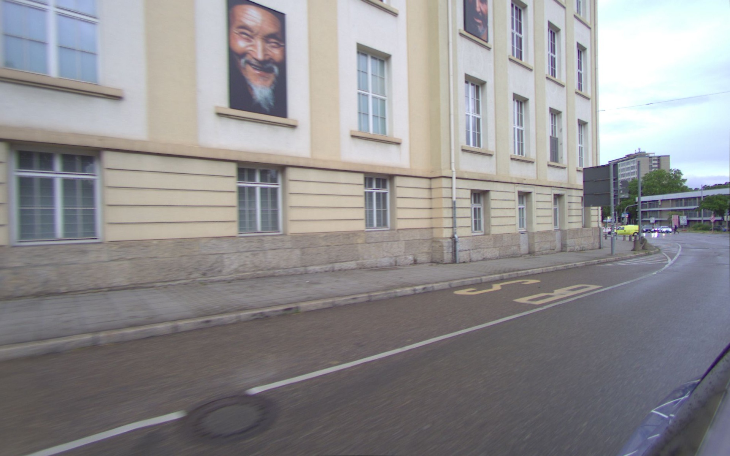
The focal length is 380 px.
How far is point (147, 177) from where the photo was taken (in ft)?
28.9

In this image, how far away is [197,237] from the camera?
948cm

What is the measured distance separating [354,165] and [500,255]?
8.67 m

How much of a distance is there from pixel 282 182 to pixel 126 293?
5034mm

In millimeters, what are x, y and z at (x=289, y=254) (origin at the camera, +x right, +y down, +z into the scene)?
(-2057, 869, 11072)

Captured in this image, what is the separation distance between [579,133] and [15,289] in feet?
88.1

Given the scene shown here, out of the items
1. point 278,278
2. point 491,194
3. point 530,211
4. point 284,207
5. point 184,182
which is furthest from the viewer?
point 530,211

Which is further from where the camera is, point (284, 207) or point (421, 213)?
point (421, 213)

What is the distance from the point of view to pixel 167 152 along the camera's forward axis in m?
9.07

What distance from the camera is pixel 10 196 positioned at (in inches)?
291

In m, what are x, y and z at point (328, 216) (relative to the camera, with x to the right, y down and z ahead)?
(-1.01, -0.22, 12.08)

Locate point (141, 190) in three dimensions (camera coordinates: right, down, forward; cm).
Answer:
(-506, -74, 873)

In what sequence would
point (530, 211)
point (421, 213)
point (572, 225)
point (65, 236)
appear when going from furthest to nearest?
point (572, 225) > point (530, 211) > point (421, 213) > point (65, 236)

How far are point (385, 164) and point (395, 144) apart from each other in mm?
1078

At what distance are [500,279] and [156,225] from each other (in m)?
9.59

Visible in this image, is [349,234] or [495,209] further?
[495,209]

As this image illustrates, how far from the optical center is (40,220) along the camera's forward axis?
8.03m

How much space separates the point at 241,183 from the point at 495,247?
1162 cm

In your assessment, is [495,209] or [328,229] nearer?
[328,229]

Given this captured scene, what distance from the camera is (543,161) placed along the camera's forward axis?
66.6 ft

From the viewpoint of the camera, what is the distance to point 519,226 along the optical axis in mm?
18561

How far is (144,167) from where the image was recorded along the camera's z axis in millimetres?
8770

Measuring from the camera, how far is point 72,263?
7839 mm
